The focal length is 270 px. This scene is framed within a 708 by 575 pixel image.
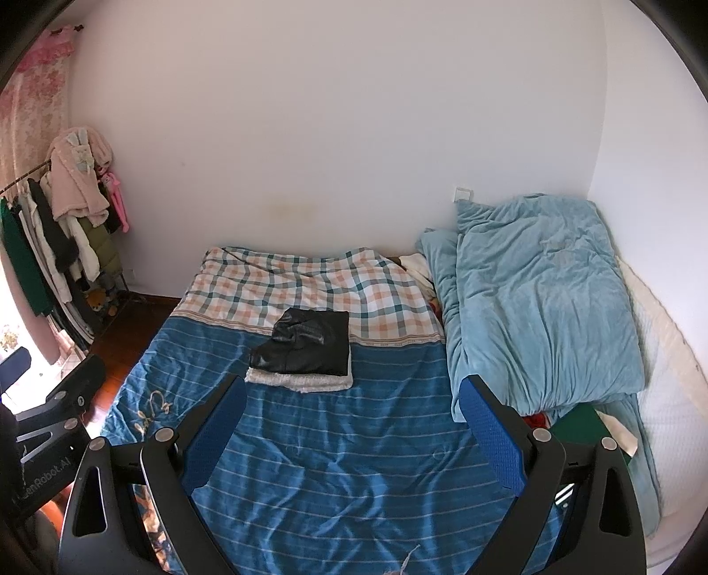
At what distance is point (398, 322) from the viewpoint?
3.762 feet

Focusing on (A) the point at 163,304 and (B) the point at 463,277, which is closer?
(B) the point at 463,277

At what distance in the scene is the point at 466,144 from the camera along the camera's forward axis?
1.08 m

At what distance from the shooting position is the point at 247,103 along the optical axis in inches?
38.56

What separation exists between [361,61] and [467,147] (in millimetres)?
626

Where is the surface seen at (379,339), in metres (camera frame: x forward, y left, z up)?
(1.094, -0.093, -0.177)

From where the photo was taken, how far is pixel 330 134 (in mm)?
1087

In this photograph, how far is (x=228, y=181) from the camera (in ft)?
4.03

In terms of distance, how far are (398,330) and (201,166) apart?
127.7 cm

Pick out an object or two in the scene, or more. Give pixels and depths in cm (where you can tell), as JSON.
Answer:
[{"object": "striped blue bedspread", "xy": [336, 468], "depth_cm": 70.4}, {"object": "soft pale-blue blanket", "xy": [540, 300]}, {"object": "shiny black garment", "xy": [305, 346], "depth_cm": 97.4}, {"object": "orange-and-green checked quilt", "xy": [300, 283], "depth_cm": 133.3}]

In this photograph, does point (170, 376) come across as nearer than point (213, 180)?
Yes

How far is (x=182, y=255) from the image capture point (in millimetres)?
1492

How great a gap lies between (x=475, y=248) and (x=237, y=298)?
1142 mm

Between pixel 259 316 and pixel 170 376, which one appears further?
pixel 259 316

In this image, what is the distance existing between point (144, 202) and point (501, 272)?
2.01 m

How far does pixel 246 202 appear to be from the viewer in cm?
130.1

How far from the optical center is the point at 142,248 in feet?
4.78

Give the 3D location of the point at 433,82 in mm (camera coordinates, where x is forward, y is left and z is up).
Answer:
(900, -336, 920)
